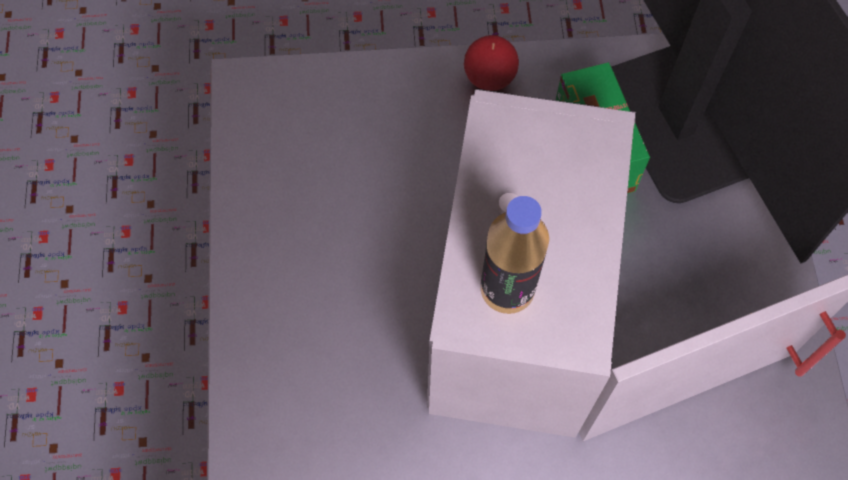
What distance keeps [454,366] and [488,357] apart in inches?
2.20

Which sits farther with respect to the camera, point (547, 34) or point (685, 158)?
point (547, 34)

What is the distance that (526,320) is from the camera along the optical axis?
106.9 centimetres

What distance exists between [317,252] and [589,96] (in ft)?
1.297

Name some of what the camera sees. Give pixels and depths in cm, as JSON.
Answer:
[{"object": "bottle", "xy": [514, 256], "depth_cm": 95.2}]

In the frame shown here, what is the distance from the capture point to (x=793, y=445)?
4.158ft

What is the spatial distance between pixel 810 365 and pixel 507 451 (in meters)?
0.356

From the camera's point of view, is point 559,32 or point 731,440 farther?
point 559,32

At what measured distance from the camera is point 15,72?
234.4 cm

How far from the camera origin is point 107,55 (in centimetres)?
236.4

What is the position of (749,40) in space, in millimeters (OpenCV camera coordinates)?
(367, -225, 1212)

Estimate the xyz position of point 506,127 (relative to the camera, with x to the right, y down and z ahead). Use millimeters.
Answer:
(89, -121, 1159)

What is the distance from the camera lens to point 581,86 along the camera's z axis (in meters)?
1.357

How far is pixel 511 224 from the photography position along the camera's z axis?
0.921 meters

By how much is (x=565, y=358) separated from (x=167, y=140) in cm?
144.0

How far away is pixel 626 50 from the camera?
149.3 cm

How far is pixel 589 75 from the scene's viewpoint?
4.476 feet

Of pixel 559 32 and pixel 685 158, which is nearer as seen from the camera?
pixel 685 158
